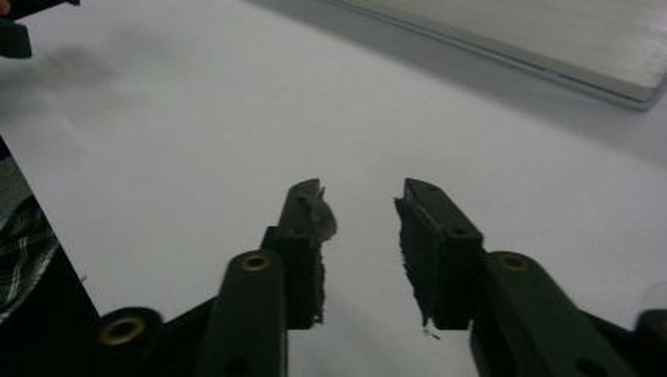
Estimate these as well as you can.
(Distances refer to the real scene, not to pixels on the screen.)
Pixel (290, 43) and pixel (395, 321) are 0.256 m apart.
In this image, the depth of pixel (395, 321) is roughly 0.156 m.
The distance between the lens and pixel (568, 21) is 0.255 m.
The range from the camera to pixel (401, 68) is 0.269 m.
From the lens, pixel (405, 162) is about 0.211 m away.
Looking through the camera, pixel (320, 139) is about 0.232 m away.
Measured from the camera, pixel (290, 43) is 0.310 m away.
Relative to the camera, pixel (192, 274) sits at a depth of 0.182 m.
